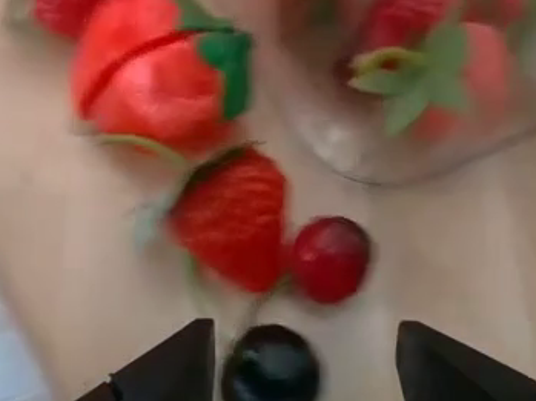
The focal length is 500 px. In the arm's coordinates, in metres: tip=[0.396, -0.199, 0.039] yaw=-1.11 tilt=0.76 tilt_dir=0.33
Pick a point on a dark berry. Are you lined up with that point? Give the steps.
Dark berry: pixel (269, 375)
Where the gripper would land if lowered straight down: (302, 347)
Error right in the picture ≈ -0.008 m
Error up in the picture ≈ -0.006 m
Picture right, in the arm's axes = (cos(yaw), sin(yaw)) = (cos(-1.11), sin(-1.11)) = (0.445, -0.896)
Picture up, in the arm's axes = (-sin(yaw), cos(yaw)) = (0.896, 0.445)
Move = error right * picture right + error up * picture up = -0.008 * (0.445, -0.896) + (-0.006) * (0.896, 0.445) = (-0.009, 0.004) m
New position = tip + move = (0.396, -0.199) + (-0.009, 0.004) = (0.387, -0.195) m
Distance to move = sqrt((-0.009)^2 + 0.004^2) = 0.010 m
Lined up (within 0.02 m)? 0.010 < 0.02, so yes
